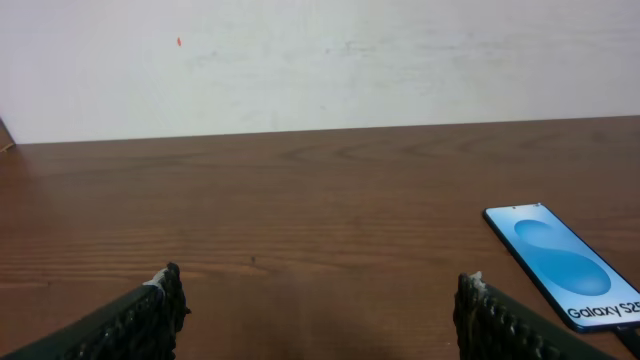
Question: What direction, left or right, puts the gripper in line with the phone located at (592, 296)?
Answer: That's right.

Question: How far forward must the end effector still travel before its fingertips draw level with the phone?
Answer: Roughly 132 millimetres ahead of the tips.

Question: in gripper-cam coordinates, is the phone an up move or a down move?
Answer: Down, toward the phone.

